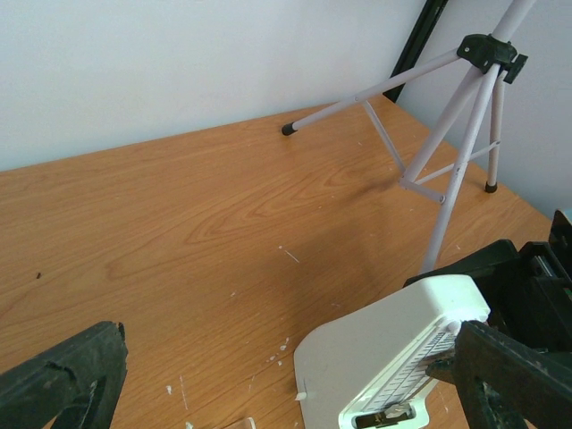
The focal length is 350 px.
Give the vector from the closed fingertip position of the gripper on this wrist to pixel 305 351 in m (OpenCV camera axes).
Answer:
(0.020, 0.094, 0.235)

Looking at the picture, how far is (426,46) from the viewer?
0.762 m

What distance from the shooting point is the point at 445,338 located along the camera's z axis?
20.3 centimetres

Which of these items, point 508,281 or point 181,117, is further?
point 181,117

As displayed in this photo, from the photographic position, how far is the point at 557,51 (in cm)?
59.2

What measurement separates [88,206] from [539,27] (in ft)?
2.532

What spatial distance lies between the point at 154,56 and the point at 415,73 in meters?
0.336

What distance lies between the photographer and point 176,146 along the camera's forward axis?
0.533m

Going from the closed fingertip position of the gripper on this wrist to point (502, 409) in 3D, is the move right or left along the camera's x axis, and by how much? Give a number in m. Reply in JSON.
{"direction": "right", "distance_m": 0.048}

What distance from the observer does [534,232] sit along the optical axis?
0.596 m

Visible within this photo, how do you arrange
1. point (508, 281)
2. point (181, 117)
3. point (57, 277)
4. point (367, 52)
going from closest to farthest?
point (508, 281), point (57, 277), point (181, 117), point (367, 52)

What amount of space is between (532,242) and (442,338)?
11.1cm

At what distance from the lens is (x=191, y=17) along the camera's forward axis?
0.448 m

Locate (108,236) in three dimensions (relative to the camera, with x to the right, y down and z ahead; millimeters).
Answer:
(-202, 24, 402)

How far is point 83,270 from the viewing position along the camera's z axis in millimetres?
369

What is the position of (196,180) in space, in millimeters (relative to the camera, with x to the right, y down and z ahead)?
(-123, -49, 495)

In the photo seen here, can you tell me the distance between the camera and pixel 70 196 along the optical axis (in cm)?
42.7

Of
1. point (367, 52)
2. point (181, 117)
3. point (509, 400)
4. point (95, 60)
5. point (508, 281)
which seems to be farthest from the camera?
point (367, 52)

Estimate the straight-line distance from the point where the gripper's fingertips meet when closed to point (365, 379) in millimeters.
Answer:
175

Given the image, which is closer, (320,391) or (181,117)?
(320,391)

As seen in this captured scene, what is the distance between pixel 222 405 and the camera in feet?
1.029

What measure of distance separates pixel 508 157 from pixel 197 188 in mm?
615

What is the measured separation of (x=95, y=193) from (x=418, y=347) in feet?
1.339

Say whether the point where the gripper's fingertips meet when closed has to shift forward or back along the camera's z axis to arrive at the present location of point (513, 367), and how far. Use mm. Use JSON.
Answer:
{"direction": "back", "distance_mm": 26}

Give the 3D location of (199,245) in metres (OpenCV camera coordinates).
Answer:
(-0.101, 0.036, 0.424)

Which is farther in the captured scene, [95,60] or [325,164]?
[325,164]

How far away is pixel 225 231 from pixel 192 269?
0.070 m
